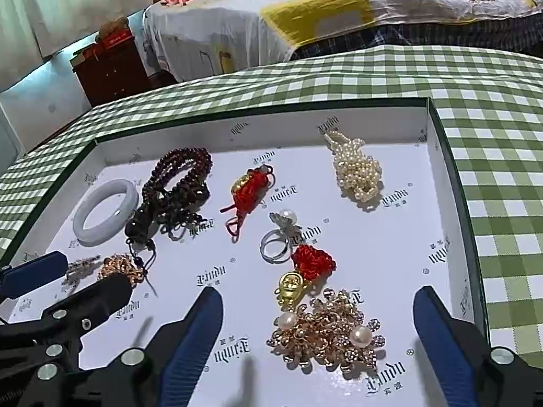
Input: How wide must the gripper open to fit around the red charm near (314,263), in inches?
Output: 0.7 inches.
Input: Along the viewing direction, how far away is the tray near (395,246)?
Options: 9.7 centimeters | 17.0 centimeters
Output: 17.0 centimeters
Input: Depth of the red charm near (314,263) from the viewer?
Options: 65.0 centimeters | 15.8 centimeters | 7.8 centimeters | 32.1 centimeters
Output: 15.8 centimeters
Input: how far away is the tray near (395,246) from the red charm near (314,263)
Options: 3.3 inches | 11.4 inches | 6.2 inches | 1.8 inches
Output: 1.8 inches
